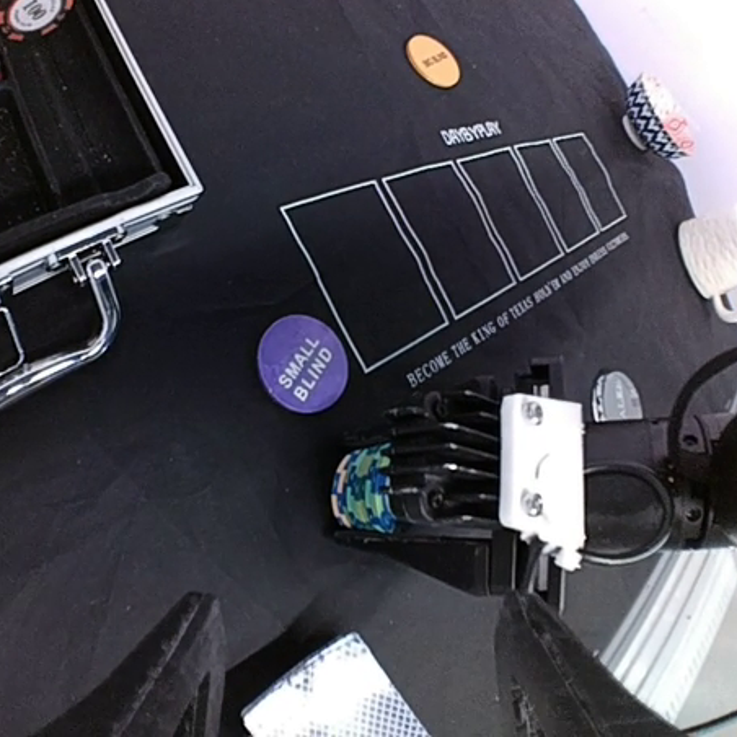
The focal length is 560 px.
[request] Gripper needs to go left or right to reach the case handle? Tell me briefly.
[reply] Left, no doubt.
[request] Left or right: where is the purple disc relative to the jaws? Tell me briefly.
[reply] It's left for the purple disc.
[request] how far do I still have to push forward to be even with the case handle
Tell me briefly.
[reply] Close to 4.0 inches.
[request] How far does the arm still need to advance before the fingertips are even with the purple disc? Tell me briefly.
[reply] About 6.6 inches, forward only.
